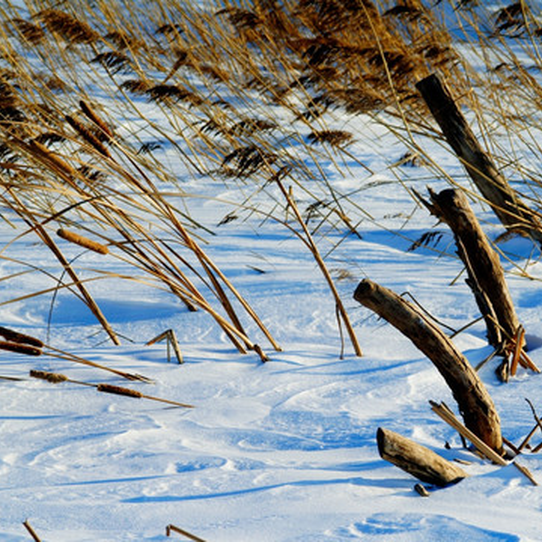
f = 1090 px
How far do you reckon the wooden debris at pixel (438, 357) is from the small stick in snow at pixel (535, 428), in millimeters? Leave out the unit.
265
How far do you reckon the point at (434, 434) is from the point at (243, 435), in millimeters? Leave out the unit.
446
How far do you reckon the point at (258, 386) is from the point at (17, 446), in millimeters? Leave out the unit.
630
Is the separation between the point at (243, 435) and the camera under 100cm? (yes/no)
No.
